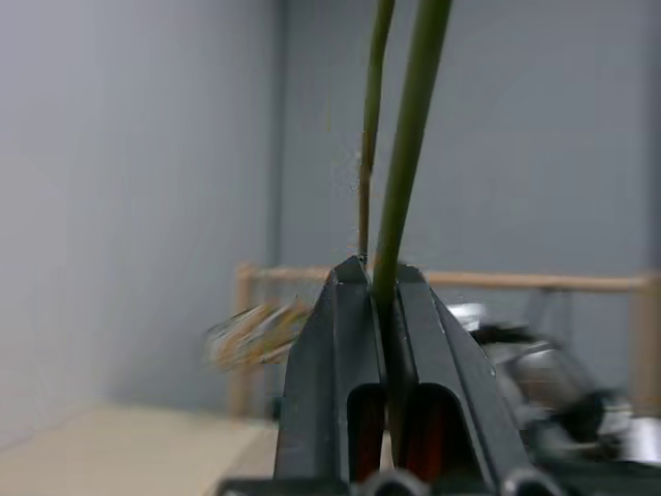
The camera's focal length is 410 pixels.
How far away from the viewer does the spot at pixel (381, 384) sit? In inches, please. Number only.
2.4

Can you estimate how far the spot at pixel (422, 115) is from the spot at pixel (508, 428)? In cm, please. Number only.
4.8

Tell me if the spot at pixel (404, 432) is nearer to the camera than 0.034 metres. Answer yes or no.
No.

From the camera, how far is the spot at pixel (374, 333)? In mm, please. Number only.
69

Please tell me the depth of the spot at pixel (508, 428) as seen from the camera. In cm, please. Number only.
6.0

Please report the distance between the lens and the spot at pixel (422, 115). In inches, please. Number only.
2.4

